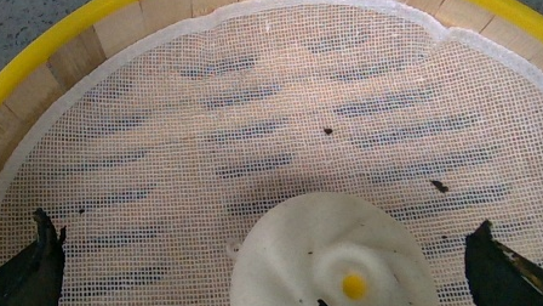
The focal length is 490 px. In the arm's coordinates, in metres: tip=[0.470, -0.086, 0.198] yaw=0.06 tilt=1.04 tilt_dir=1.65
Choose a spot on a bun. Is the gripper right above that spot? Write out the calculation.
Bun: at (332, 300)
Where the gripper would land: (252, 281)
Gap right in the picture ≈ 0.019 m
Gap up in the picture ≈ -0.005 m
Picture right, in the arm's axes = (cos(yaw), sin(yaw)) = (cos(0.06), sin(0.06)) = (0.998, 0.060)
Picture up, in the arm's axes = (-sin(yaw), cos(yaw)) = (-0.060, 0.998)
Move = gap right * picture right + gap up * picture up = 0.019 * (0.998, 0.060) + (-0.005) * (-0.060, 0.998) = (0.019, -0.004) m
Target = tip + move = (0.470, -0.086) + (0.019, -0.004) = (0.489, -0.090) m
Length of the move = sqrt(0.019^2 + (-0.004)^2) = 0.019 m
Lined up (within 0.02 m)? 0.019 < 0.02, so yes
